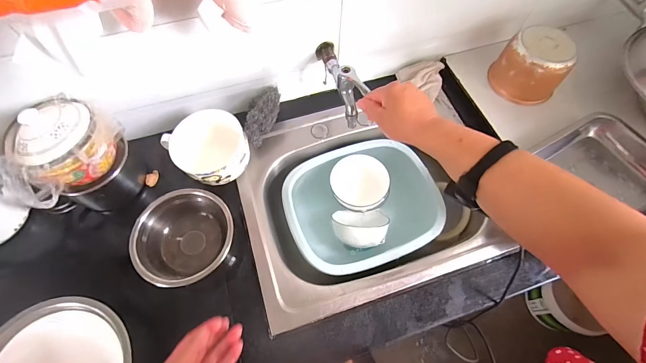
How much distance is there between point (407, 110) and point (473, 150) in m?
0.10

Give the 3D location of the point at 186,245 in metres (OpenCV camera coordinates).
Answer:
(-0.239, 0.112, 0.546)

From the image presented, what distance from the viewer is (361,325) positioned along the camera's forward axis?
19.38 inches

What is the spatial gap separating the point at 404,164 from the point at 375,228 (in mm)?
163

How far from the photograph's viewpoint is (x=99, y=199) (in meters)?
0.53

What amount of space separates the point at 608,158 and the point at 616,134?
49 mm

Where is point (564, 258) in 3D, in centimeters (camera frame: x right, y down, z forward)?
(21.9, 6.9, 28.3)

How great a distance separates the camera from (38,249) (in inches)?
23.03

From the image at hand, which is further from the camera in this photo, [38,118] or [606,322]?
[38,118]

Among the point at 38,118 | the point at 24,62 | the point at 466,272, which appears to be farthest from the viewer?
the point at 466,272

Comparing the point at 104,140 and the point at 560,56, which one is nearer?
the point at 104,140

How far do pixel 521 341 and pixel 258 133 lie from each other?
149.9cm

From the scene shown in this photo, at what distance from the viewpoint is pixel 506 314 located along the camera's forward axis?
56.19 inches

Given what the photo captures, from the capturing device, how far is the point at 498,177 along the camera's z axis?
0.32 meters

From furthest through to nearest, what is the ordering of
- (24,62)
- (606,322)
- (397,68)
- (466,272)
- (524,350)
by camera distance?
(524,350), (397,68), (466,272), (24,62), (606,322)

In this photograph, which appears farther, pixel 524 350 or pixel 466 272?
pixel 524 350

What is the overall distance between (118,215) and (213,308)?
0.30 m

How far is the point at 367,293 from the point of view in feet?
1.66

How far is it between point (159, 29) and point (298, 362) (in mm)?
532

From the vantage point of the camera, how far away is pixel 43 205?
0.47 m

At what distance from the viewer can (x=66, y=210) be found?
21.45 inches

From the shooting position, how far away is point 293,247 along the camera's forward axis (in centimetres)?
58.6

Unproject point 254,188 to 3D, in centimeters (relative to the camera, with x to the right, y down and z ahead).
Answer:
(-12.9, 1.2, 59.0)
